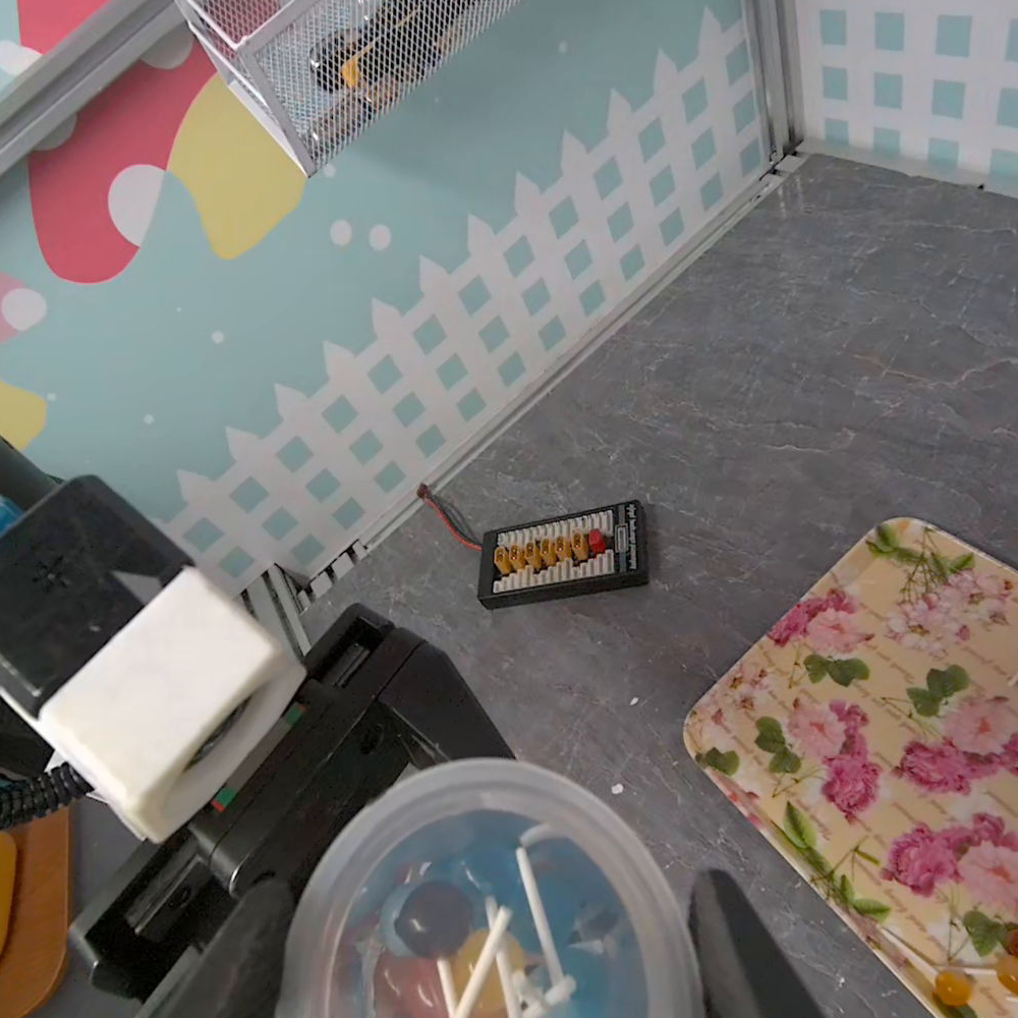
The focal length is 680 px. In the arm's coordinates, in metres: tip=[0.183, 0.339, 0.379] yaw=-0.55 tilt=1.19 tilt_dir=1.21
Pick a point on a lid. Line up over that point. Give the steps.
Lid: pixel (488, 972)
Spot straight below the gripper: (479, 939)
Gap right in the image ≈ 0.004 m
Gap up in the image ≈ -0.005 m
Image right, in the arm's axes = (cos(yaw), sin(yaw)) = (cos(-0.55), sin(-0.55)) = (0.853, -0.523)
Image up, in the arm's axes = (-sin(yaw), cos(yaw)) = (0.523, 0.853)
Move = gap right * image right + gap up * image up = 0.004 * (0.853, -0.523) + (-0.005) * (0.523, 0.853) = (0.001, -0.006) m
Goal = tip + move = (0.183, 0.339) + (0.001, -0.006) = (0.184, 0.333) m
Length of the move = sqrt(0.001^2 + (-0.006)^2) = 0.006 m
Lined up to begin with (within 0.02 m)? 0.006 < 0.02, so yes
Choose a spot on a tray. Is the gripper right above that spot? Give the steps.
Tray: pixel (890, 677)
Spot straight below the gripper: (479, 939)
Gap right in the image ≈ 0.117 m
Gap up in the image ≈ 0.192 m
Image right, in the arm's axes = (cos(yaw), sin(yaw)) = (cos(-0.55), sin(-0.55)) = (0.853, -0.523)
Image up, in the arm's axes = (-sin(yaw), cos(yaw)) = (0.523, 0.853)
Move = gap right * image right + gap up * image up = 0.117 * (0.853, -0.523) + 0.192 * (0.523, 0.853) = (0.200, 0.103) m
Goal = tip + move = (0.183, 0.339) + (0.200, 0.103) = (0.383, 0.442) m
Length of the move = sqrt(0.200^2 + 0.103^2) = 0.225 m
Lined up (within 0.02 m)? 0.225 >= 0.02, so no
